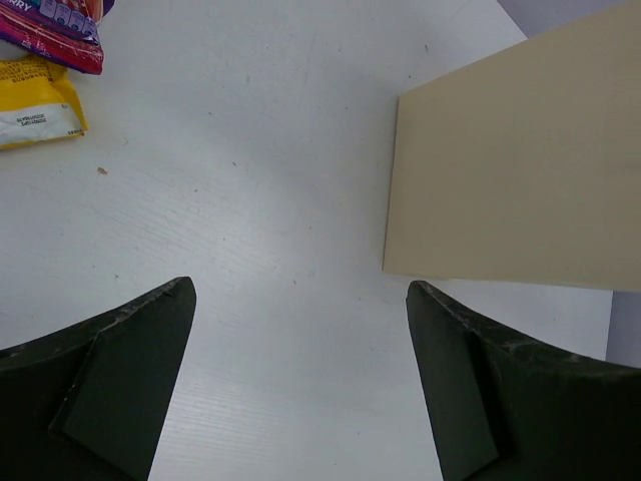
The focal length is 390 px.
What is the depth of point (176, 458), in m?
0.31
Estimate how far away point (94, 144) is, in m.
0.29
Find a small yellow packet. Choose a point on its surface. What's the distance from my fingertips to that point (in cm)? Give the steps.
Where the fingertips would meet: at (298, 288), depth ≈ 14.9 cm
Small yellow packet: at (41, 109), depth ≈ 25.7 cm
Ahead = object depth − fingertip depth = 25.7 − 14.9 = 10.8 cm
Right of the fingertips ≈ -17.4 cm
Down from the fingertips ≈ -10.6 cm
Distance = √(ahead² + right² + down²) = √(10.8² + (-17.4)² + (-10.6)²) = 23.1 cm
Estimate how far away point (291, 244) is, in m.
0.38
